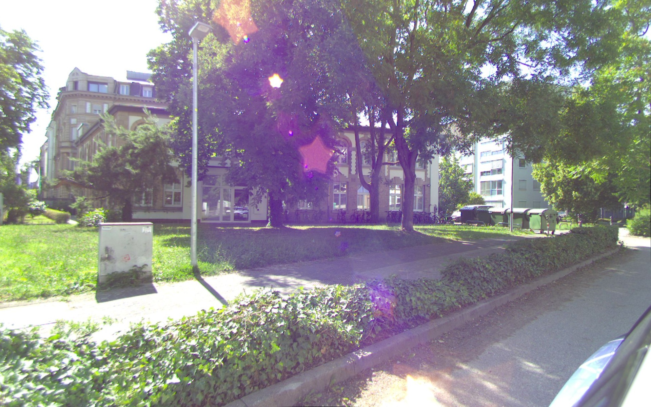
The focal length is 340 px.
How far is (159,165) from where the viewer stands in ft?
56.1

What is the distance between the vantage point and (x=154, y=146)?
17091 millimetres

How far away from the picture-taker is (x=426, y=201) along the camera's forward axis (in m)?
29.3

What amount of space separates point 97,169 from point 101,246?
540 inches

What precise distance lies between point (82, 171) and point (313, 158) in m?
11.7

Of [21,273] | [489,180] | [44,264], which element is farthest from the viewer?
[489,180]

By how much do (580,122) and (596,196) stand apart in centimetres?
2905

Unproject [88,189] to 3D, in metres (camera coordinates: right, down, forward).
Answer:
(-11.29, -0.50, 16.34)

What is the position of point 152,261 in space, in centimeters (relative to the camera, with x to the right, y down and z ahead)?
(-346, 122, 688)

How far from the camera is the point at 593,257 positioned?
30.9 ft

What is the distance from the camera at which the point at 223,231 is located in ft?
51.2

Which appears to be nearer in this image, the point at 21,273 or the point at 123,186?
the point at 21,273

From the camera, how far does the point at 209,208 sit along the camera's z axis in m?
24.8

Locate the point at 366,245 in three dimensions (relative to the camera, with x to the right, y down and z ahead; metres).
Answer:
(1.39, 1.36, 10.38)

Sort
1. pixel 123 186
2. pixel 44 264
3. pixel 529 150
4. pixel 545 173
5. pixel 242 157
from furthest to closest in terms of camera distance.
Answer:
pixel 545 173
pixel 123 186
pixel 242 157
pixel 529 150
pixel 44 264

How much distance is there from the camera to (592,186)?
31.5m

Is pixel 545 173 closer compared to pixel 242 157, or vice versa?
pixel 242 157

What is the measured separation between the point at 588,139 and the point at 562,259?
154 inches

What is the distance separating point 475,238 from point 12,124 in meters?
28.3

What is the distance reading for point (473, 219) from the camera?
24153 millimetres

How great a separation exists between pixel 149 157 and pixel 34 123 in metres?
13.8

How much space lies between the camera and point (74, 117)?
46.5 meters

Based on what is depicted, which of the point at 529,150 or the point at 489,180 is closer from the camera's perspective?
the point at 529,150
